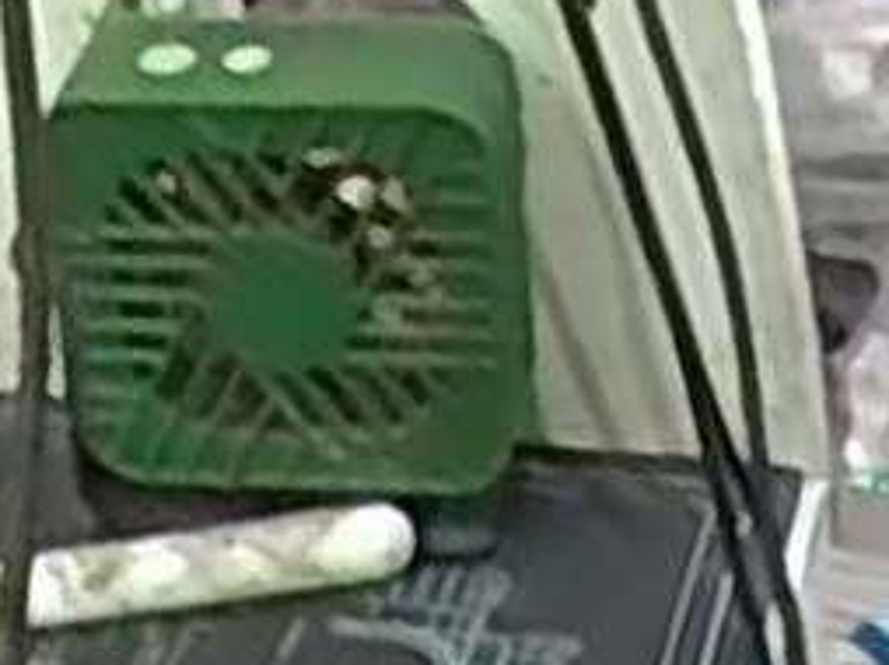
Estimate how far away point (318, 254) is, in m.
0.58
